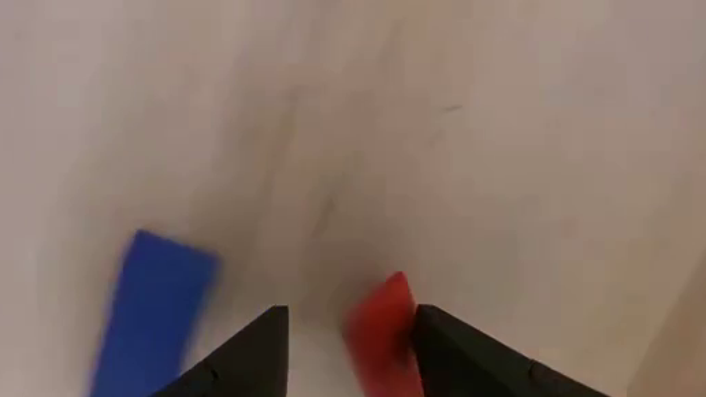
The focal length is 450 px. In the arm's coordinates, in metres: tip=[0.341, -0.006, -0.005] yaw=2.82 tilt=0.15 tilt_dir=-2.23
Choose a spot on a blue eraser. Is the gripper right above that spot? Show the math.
Blue eraser: at (151, 321)
Going straight down, the gripper lands at: (359, 320)
Offset right in the image ≈ -0.050 m
Offset up in the image ≈ 0.001 m
Image right, in the arm's axes = (cos(yaw), sin(yaw)) = (cos(2.82), sin(2.82)) = (-0.949, 0.316)
Image up, in the arm's axes = (-sin(yaw), cos(yaw)) = (-0.316, -0.949)
Move = offset right × image right + offset up × image up = -0.050 × (-0.949, 0.316) + 0.001 × (-0.316, -0.949) = (0.047, -0.017) m
New position = tip + move = (0.341, -0.006) + (0.047, -0.017) = (0.388, -0.023) m
Length of the move = √(0.047² + (-0.017)²) = 0.050 m
Lined up (within 0.02 m)? 0.050 ≥ 0.02, so no
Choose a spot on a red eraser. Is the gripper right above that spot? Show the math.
Red eraser: at (389, 367)
Going straight down, the gripper lands at: (359, 320)
Offset right in the image ≈ 0.008 m
Offset up in the image ≈ -0.011 m
Image right, in the arm's axes = (cos(yaw), sin(yaw)) = (cos(2.82), sin(2.82)) = (-0.949, 0.316)
Image up, in the arm's axes = (-sin(yaw), cos(yaw)) = (-0.316, -0.949)
Move = offset right × image right + offset up × image up = 0.008 × (-0.949, 0.316) + (-0.011) × (-0.316, -0.949) = (-0.004, 0.013) m
New position = tip + move = (0.341, -0.006) + (-0.004, 0.013) = (0.337, 0.007) m
Length of the move = √((-0.004)² + 0.013²) = 0.014 m
Lined up (within 0.02 m)? 0.014 < 0.02, so yes
